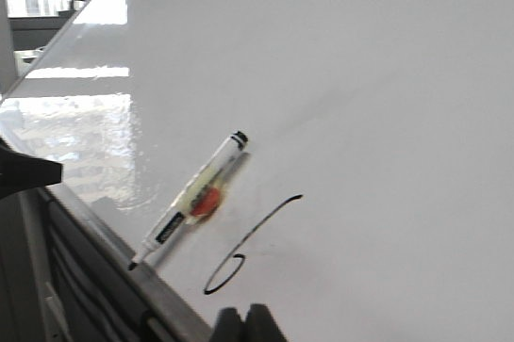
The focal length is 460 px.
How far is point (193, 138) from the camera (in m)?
0.45
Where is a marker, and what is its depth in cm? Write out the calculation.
Location: (199, 198)
Endpoints: (178, 195), (204, 216)
Size in pixels = √((204 − 178)² + (216 − 195)²) = 33 px
Actual size ≈ 2.6 cm
Depth = focal length × actual size ÷ size in pixels = 460 × 2.6 ÷ 33 = 36.2 cm
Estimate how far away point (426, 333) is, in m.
0.24
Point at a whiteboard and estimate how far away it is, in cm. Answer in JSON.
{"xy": [389, 112], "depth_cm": 32.3}
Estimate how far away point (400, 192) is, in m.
0.29
